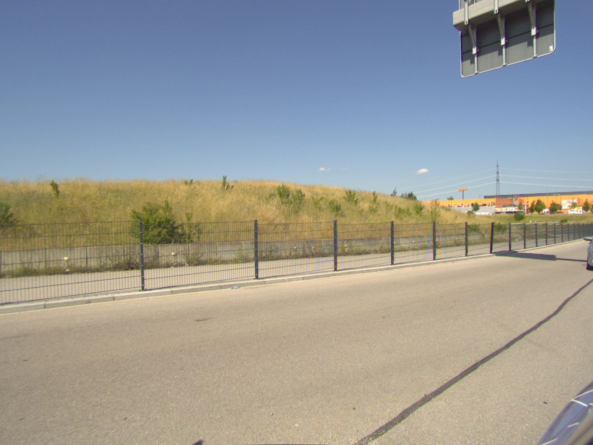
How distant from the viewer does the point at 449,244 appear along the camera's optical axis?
23685mm

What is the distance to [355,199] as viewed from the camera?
3221 cm

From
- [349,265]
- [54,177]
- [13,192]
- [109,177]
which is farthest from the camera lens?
[109,177]

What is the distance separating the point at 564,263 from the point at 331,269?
9056mm

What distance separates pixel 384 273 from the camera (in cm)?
998

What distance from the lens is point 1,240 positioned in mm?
12625

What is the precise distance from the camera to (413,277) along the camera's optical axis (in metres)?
9.38

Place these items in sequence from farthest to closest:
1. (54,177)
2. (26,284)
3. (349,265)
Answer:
(54,177), (349,265), (26,284)

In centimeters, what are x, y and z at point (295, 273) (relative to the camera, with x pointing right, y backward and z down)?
(-2, -974, 129)

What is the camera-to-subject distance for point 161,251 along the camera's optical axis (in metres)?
11.8

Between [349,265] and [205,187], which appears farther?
[205,187]

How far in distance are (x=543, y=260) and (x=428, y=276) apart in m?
7.59

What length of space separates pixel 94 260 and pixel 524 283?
11525 millimetres

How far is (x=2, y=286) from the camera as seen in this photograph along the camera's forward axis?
7.96m

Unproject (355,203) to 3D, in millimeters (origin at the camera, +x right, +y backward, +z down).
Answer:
(5179, -32210, -1644)

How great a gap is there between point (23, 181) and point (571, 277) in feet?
89.7

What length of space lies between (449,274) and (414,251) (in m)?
8.99

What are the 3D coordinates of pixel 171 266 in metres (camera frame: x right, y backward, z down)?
(-3.97, -11.60, 1.35)

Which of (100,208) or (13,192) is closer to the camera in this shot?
(100,208)

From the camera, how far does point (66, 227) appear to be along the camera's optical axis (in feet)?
47.1

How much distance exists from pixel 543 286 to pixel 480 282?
4.19 ft

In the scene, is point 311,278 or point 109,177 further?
point 109,177

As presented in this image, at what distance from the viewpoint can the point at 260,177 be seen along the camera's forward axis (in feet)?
120
